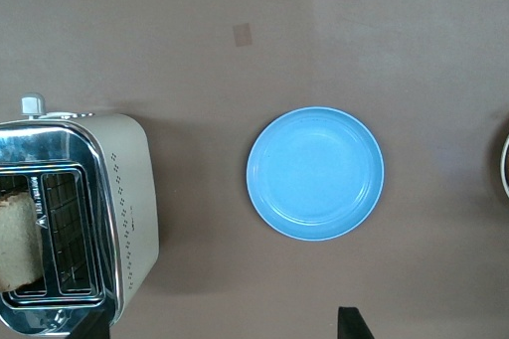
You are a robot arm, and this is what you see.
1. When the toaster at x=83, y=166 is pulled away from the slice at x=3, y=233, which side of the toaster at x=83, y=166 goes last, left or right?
left
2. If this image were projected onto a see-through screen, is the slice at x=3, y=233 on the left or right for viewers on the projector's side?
left
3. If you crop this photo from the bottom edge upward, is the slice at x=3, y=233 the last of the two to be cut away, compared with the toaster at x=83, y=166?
no
